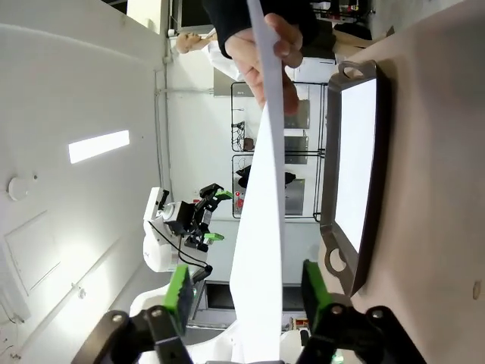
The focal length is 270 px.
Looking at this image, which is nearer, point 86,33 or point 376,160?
point 376,160

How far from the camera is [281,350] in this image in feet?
2.268

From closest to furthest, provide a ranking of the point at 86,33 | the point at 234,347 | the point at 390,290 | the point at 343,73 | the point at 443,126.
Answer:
the point at 443,126, the point at 390,290, the point at 343,73, the point at 234,347, the point at 86,33

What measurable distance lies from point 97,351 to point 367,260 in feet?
1.361

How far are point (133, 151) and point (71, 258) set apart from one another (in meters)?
1.709

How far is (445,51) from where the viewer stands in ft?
0.624

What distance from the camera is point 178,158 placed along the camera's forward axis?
4502 mm

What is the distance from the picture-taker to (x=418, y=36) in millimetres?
233

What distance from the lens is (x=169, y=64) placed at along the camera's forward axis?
407.0 cm

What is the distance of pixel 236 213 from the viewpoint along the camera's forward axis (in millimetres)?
4784

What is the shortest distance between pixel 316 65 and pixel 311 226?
264.0 cm

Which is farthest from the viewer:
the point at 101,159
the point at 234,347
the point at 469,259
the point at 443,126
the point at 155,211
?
the point at 101,159

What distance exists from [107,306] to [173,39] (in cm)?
402.2

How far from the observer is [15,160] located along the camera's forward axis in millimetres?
1387

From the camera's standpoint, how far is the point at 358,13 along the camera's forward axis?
6.984ft

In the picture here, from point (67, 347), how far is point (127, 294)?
4.289ft

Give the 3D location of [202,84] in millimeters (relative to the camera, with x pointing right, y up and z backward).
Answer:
(-682, 1698, -4119)

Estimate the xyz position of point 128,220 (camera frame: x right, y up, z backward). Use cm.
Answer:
(-145.7, -36.9, -321.2)

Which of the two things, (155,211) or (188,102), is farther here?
(188,102)

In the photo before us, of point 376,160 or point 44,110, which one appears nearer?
point 376,160

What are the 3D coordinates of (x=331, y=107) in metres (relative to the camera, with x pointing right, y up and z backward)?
(0.200, 0.192, -0.588)

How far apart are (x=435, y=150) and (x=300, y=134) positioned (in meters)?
4.075

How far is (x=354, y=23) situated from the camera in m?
2.234
